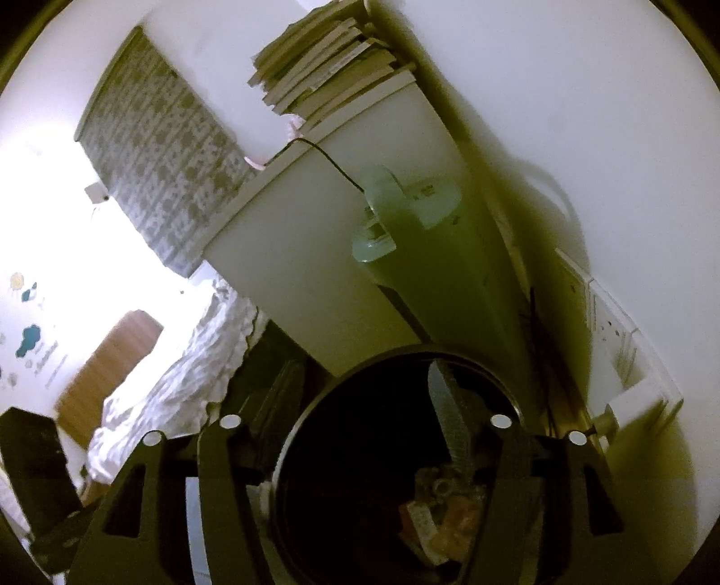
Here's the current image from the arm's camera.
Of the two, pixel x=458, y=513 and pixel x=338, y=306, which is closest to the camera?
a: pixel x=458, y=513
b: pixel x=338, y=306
a
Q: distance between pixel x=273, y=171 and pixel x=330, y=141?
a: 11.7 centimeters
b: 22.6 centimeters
a
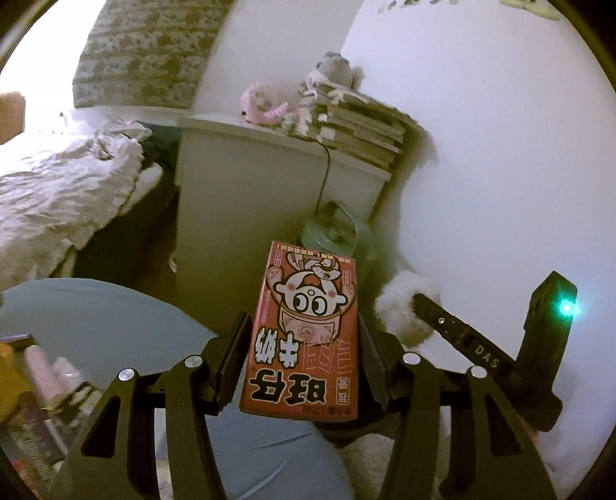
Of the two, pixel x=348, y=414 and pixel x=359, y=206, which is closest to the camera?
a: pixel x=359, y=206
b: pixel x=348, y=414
b
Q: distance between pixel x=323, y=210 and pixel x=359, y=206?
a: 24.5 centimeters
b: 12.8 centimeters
b
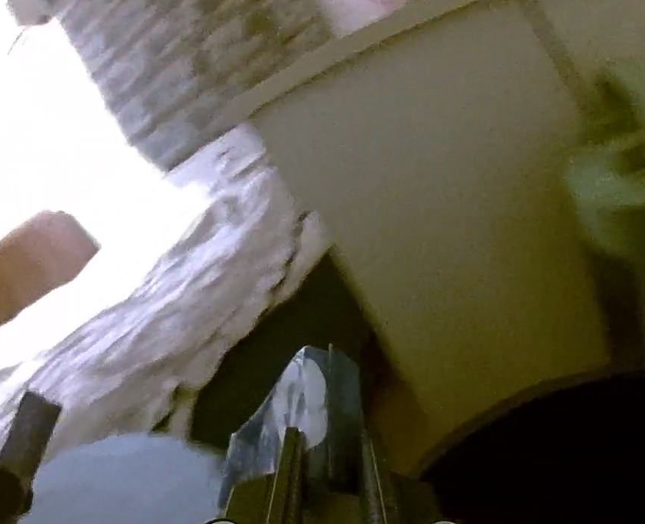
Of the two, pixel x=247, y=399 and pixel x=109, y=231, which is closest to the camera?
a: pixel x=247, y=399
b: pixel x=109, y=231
a
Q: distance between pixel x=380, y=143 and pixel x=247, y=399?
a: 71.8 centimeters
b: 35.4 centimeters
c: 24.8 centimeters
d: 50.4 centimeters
d
